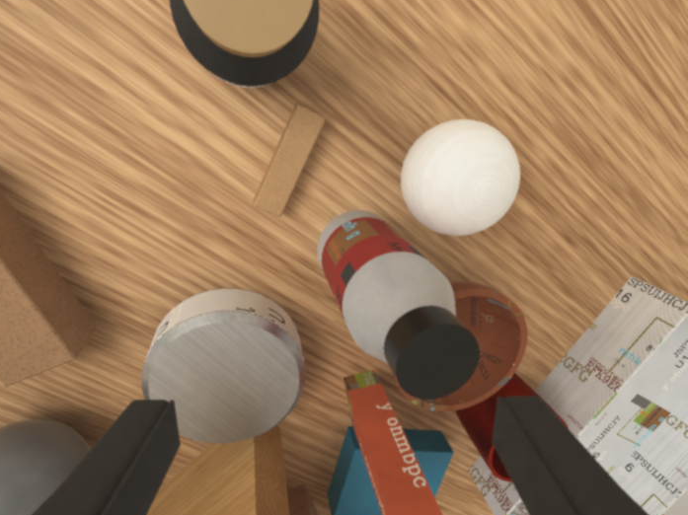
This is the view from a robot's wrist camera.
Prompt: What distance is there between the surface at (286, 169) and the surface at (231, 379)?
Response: About 11.2 centimetres.

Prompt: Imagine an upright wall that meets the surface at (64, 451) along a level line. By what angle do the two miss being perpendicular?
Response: About 89 degrees.

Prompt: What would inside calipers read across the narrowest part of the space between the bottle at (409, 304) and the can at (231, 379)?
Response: About 3.2 centimetres.

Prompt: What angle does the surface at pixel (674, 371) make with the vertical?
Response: About 90 degrees.

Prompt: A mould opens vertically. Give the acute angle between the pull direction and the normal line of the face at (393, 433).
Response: About 90 degrees.

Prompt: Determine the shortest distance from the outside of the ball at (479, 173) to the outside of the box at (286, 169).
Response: About 4.4 centimetres.

